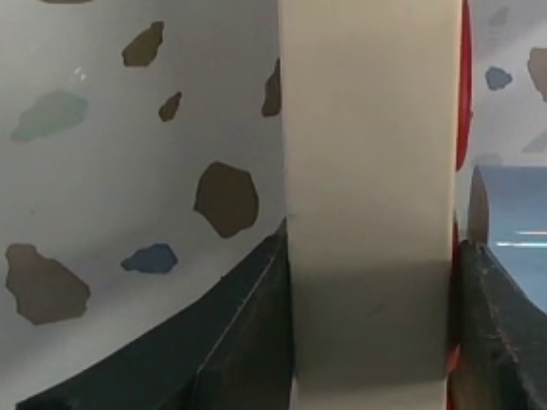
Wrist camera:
Operator: camera to pixel (238, 93) distance pls
Use a full sentence.
Robot: The depth of pixel (238, 93) is 6.6 in.
Operator: Can you tell how far pixel (26, 78) is from the camera? Use a full sentence.
Robot: The camera is separated from pixel (26, 78) by 5.6 in.
Operator: What is the distance between pixel (491, 184) and pixel (238, 93), measured point to point? Use a full sentence.
Robot: As the crow flies, pixel (491, 184) to pixel (238, 93) is 2.3 in.
Operator: What's the range from the camera to pixel (389, 202)? Use a full sentence.
Robot: The distance between the lens and pixel (389, 202) is 4.9 in.
Operator: Depth to pixel (491, 184), please. Use a full sentence.
Robot: The depth of pixel (491, 184) is 5.9 in.
Operator: Could you work out the distance between pixel (2, 43) and pixel (26, 78)? Use a full sentence.
Robot: A string stretched from pixel (2, 43) to pixel (26, 78) would measure 0.3 in.
Operator: What is the depth separation between pixel (499, 397) and pixel (2, 43), the farther of the two? Use a full sentence.
Robot: From the viewpoint, pixel (2, 43) is farther than pixel (499, 397) by approximately 2.2 in.
